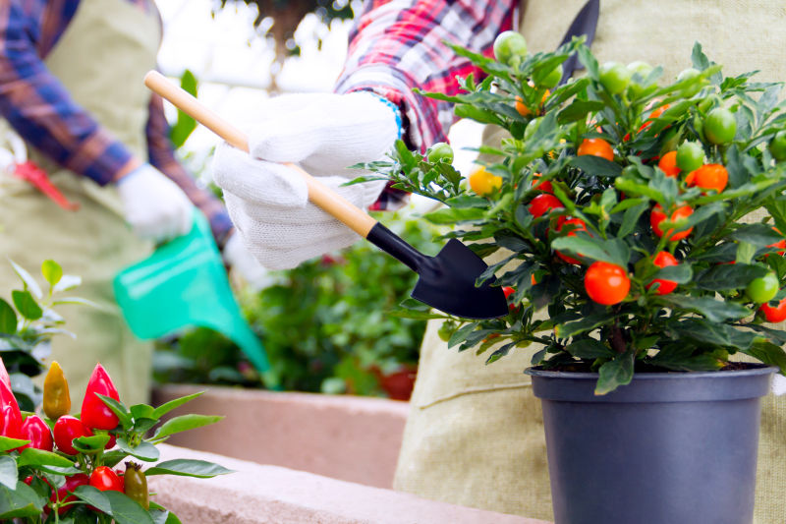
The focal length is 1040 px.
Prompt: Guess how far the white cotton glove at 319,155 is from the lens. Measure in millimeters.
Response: 683

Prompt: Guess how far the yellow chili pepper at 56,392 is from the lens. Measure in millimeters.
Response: 536

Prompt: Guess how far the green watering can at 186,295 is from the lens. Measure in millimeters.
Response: 1154

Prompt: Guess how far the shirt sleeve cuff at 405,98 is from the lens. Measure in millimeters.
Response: 720

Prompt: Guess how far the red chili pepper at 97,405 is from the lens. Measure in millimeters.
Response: 511

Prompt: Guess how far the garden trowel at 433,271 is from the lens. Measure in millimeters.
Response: 580

